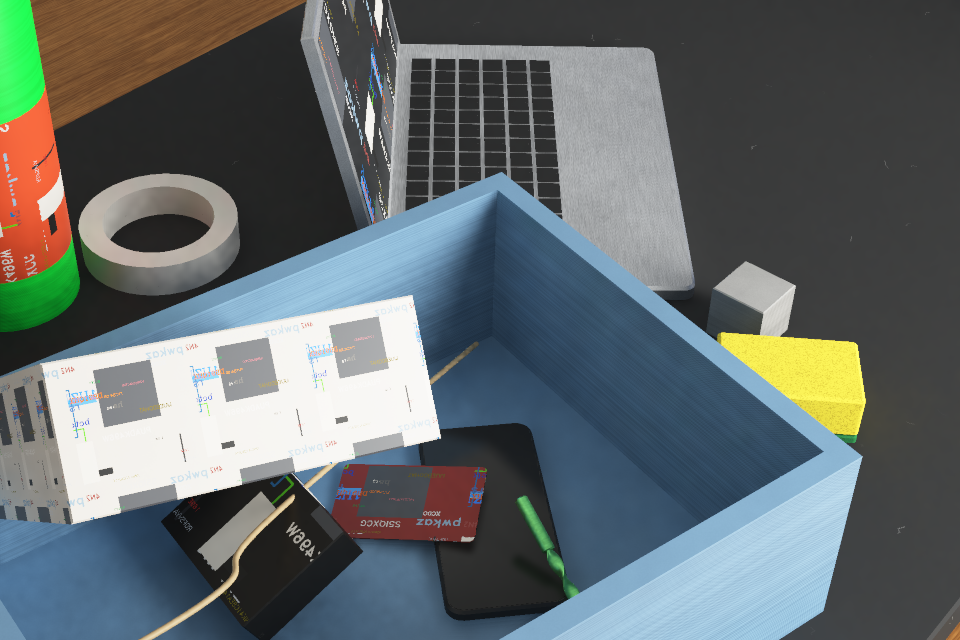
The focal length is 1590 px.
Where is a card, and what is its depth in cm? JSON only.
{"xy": [410, 502], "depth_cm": 91.0}
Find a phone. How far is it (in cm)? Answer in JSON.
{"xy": [502, 534], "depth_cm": 89.5}
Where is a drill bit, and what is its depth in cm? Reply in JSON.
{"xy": [545, 544], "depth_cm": 86.8}
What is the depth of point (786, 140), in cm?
122.7
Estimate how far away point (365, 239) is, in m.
0.922
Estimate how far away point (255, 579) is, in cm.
83.5
